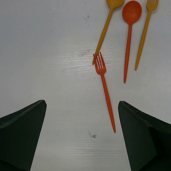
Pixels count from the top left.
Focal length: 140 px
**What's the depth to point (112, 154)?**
11.5 inches.

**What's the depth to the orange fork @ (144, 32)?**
11.7 inches.

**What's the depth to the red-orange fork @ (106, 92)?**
11.9 inches.

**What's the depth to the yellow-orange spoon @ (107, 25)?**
12.3 inches.

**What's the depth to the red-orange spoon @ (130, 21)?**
11.9 inches.

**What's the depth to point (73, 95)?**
12.5 inches.

